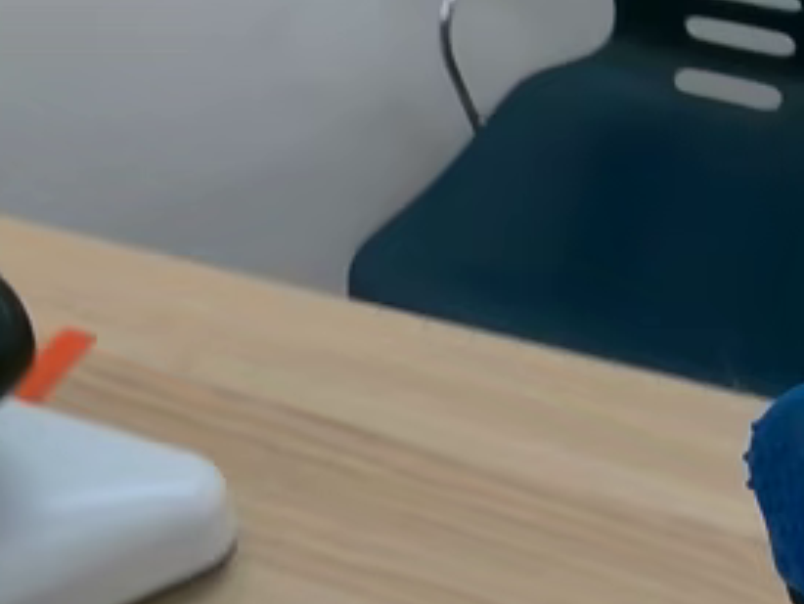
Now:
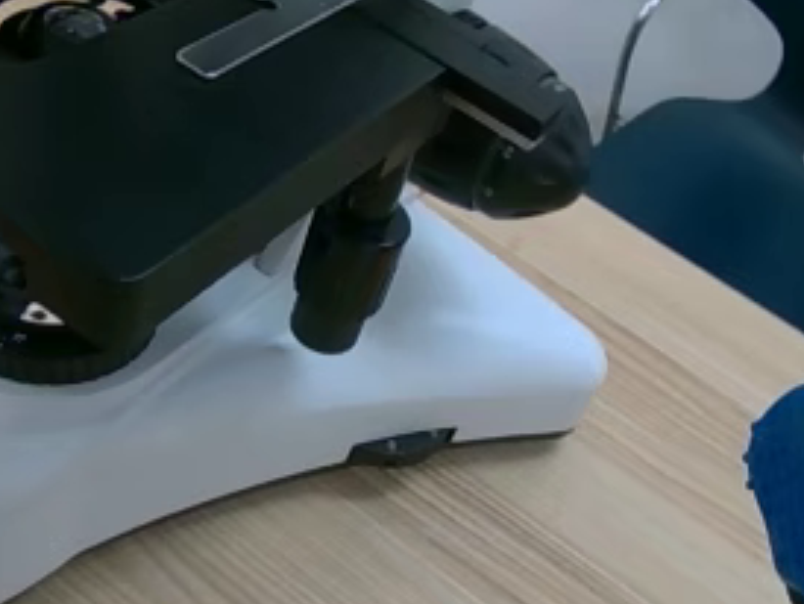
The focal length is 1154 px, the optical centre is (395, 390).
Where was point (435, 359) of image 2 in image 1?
[6, 558]
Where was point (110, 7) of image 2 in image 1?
out of view
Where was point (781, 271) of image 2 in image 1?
[677, 208]
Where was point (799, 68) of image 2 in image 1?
[631, 0]
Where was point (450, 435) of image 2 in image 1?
out of view
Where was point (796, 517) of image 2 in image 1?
on the gripper
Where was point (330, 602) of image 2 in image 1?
out of view
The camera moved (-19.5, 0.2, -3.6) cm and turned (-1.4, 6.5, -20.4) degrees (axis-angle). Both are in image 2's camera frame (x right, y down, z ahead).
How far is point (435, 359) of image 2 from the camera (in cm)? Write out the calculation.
In image 1: (6, 558)
Lens distortion: small
Without the rotation = (6, 558) rotated by (1.4, -6.5, 20.4) degrees = (-174, 361)
Disparity in x = -174 - 435 = -609 px
Pixels from centre = -174 - 395 = -569 px
Depth = (focal length * move right - pixels from centre * move ahead) / disparity = (1154 * (-19.5) - (-569) * (-3.6)) / (-609) = (-22503 - 2048.4) / (-609) = -24551.4 / (-609) = 40.3 cm
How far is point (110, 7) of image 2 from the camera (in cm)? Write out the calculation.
In image 1: out of view, so can't triangulate
Depth ~ 27.1 cm
